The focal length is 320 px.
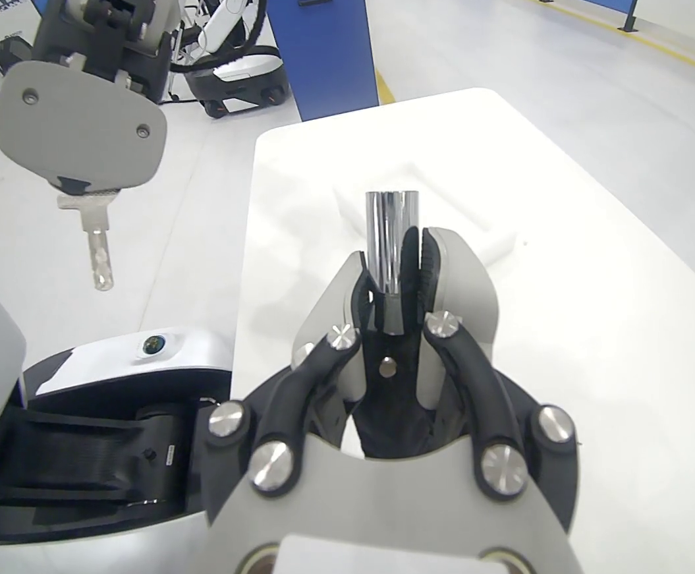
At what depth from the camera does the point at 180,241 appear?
62.56 inches

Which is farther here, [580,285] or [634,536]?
[580,285]

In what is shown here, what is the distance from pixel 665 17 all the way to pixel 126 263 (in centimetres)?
445.5

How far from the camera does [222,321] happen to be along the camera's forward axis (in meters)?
1.27

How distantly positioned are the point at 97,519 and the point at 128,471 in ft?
0.37

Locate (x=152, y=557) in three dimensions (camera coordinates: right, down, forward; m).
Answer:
(-0.334, 0.462, 0.573)

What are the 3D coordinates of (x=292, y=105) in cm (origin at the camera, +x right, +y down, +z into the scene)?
(-40.8, -139.0, 230.6)

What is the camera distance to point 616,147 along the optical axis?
4.825 ft

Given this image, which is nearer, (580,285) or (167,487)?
(580,285)

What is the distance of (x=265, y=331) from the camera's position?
0.42 meters

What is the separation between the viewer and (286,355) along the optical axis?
0.40 metres

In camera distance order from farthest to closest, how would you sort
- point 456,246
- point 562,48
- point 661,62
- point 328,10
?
point 562,48 → point 661,62 → point 328,10 → point 456,246

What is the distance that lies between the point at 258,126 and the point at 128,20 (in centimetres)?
235.3

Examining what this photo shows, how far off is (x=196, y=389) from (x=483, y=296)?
851mm

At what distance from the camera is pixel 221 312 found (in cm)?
129.7

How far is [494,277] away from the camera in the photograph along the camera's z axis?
15.85 inches

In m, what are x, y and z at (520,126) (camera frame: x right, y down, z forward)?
(0.367, -0.336, 0.594)

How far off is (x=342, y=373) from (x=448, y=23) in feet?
14.53

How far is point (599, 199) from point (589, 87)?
2321mm

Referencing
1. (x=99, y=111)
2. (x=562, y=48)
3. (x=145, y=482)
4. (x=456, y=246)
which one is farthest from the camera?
(x=562, y=48)

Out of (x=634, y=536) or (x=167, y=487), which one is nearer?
(x=634, y=536)

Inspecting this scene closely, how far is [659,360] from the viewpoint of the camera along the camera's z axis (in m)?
0.30

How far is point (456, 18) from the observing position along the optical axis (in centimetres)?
318.9
